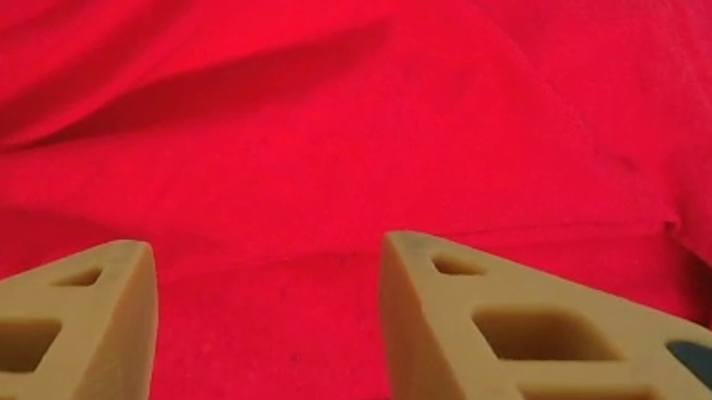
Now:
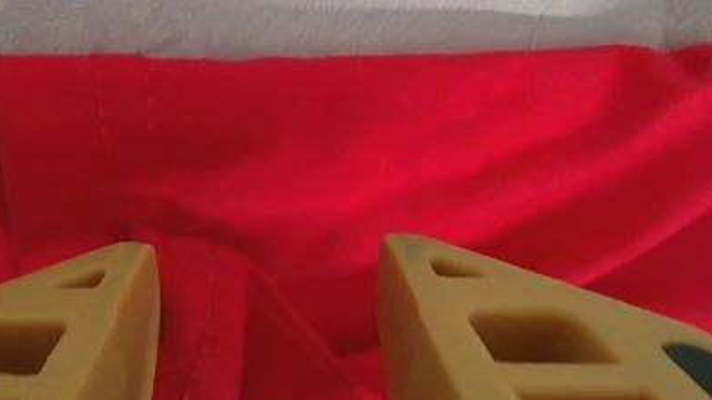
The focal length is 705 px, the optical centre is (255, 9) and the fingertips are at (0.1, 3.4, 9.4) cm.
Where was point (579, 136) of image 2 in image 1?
[50, 16]
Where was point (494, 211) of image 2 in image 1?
out of view
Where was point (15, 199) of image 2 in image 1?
out of view
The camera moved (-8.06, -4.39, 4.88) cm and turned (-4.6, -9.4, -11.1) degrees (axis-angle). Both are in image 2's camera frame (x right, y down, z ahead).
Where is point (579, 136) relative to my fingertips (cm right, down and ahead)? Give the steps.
Match in image 1: (50, 16)
Lens distortion: small
Corrected for the turn = (50, 16) rotated by (4.6, 9.4, 11.1) degrees = (177, -67)
Shift in x = 177 - 579 = -402 px
Pixels from centre = 177 - 255 = -78 px
Depth = (focal length · move right - pixels from centre · move ahead) / shift = (705 · (-8.06) - (-78) · 4.88) / (-402) = (-5682.3 - (-380.64)) / (-402) = -5301.66 / (-402) = 13.2 cm
Right of the camera = (x - centre x) · depth / focal length = (579 - 255) · 13.2 / 705 = 6.1 cm
Down from the camera = (y - centre y) · depth / focal length = (136 - 9) · 13.2 / 705 = 2.4 cm
From the fingertips = (right, down, depth) - fingertips = (6.1, 2.4, 13.2) - (0.1, 3.4, 9.4) = (6.0, -1.0, 3.8) cm
If I closed now, would that point be between the fingertips? no
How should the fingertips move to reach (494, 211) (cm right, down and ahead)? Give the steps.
Match in image 1: out of view, so can't triangulate
Depth by eye ≈ 12.7 cm
Right of the camera = (x - centre x) · depth / focal length = (494 - 255) · 12.7 / 705 = 4.3 cm
Down from the camera = (y - centre y) · depth / focal length = (211 - 9) · 12.7 / 705 = 3.6 cm
From the fingertips = (right, down, depth) - fingertips = (4.3, 3.6, 12.7) - (0.1, 3.4, 9.4) = (4.2, 0.2, 3.3) cm
If I closed now, would that point be between the fingertips? no
